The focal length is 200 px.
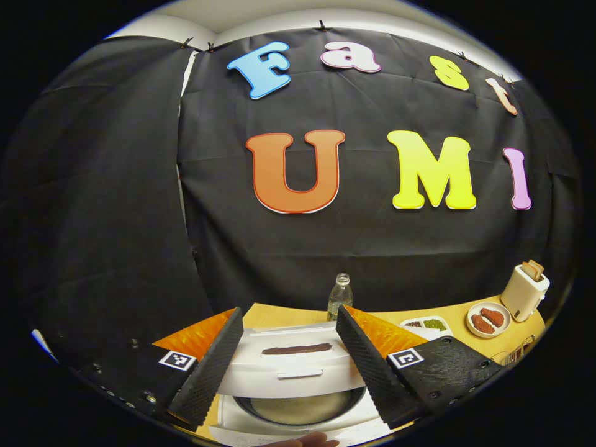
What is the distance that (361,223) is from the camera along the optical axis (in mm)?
621

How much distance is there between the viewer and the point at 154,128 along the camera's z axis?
0.46 m

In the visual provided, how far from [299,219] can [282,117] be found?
411mm

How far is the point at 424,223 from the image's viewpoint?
0.58 metres

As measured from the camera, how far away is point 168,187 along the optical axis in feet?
1.83

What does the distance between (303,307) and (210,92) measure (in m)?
1.05

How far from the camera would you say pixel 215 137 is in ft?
1.98

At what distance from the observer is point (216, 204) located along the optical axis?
0.65m

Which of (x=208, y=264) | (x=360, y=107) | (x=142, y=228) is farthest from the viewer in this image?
(x=208, y=264)

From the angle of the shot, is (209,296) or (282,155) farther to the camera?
(209,296)

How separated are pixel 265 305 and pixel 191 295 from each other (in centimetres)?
29.6

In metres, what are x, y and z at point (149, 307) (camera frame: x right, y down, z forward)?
(-0.507, 0.326, 0.474)

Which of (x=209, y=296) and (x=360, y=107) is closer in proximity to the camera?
(x=360, y=107)

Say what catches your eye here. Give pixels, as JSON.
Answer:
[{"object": "small tray", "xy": [425, 325]}, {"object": "lid", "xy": [296, 365]}, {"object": "pot", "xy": [302, 410]}]

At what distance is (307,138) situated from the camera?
592 millimetres

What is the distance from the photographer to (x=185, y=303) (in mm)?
603

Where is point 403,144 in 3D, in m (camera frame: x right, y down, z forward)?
(0.357, -0.305, 0.550)

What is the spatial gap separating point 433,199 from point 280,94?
686 mm
